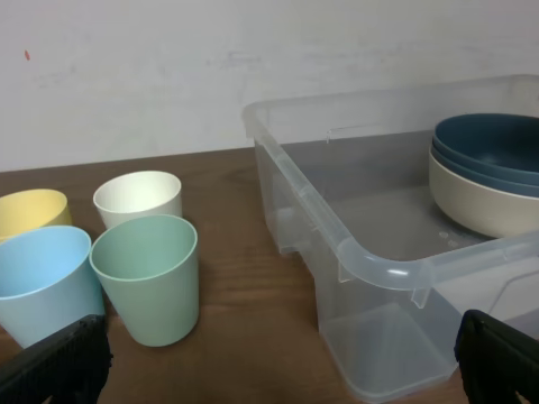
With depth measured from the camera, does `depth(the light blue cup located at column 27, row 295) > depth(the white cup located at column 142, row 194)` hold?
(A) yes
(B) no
B
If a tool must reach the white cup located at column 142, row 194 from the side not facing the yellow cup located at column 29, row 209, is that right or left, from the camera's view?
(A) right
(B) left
A
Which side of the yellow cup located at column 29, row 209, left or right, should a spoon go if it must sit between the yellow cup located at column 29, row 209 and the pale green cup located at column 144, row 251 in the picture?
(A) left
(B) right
B
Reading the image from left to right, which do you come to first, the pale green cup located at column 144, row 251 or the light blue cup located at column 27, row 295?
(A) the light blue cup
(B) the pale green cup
A
